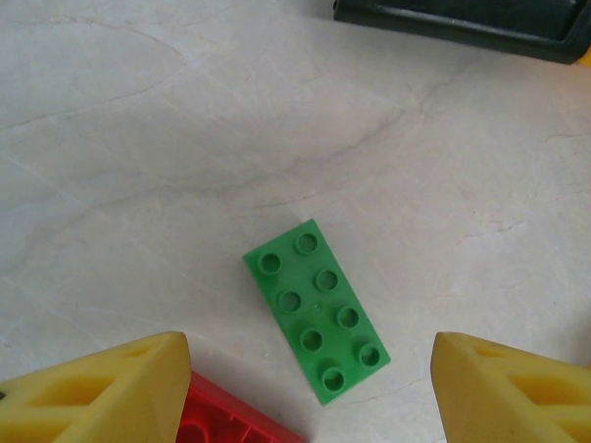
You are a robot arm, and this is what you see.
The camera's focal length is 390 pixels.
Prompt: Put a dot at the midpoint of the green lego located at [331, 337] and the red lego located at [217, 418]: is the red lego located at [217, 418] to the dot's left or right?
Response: Left.

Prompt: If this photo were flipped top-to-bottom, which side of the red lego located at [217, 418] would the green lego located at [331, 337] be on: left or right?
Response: Right.

